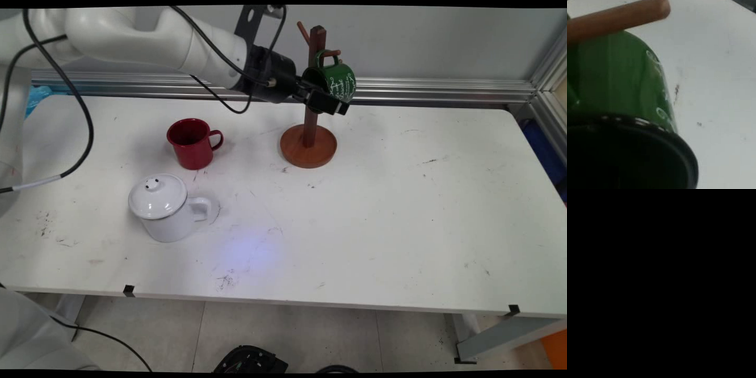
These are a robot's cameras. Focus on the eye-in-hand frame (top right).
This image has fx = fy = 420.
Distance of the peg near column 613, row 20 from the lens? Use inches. Approx. 6.3 inches.
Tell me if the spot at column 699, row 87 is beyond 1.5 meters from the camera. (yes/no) No.
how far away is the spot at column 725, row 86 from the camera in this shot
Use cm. Approx. 62.2 centimeters.
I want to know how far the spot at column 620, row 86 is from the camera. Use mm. Approx. 178 millimeters.
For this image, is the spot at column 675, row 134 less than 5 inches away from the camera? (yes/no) No.
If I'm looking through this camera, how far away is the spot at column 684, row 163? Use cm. Approx. 18.2 centimeters.
